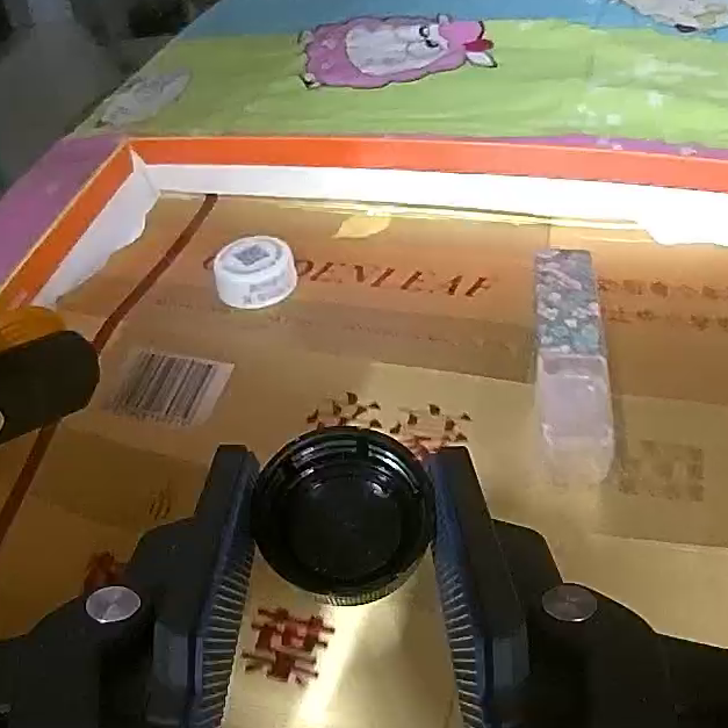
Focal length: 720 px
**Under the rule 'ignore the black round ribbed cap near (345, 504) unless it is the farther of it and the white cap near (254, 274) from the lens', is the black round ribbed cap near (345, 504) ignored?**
yes

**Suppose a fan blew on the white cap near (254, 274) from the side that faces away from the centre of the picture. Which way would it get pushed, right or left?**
right

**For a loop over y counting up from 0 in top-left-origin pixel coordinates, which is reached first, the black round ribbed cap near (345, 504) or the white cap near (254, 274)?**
the white cap

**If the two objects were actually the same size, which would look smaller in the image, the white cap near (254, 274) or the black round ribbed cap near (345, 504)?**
the white cap

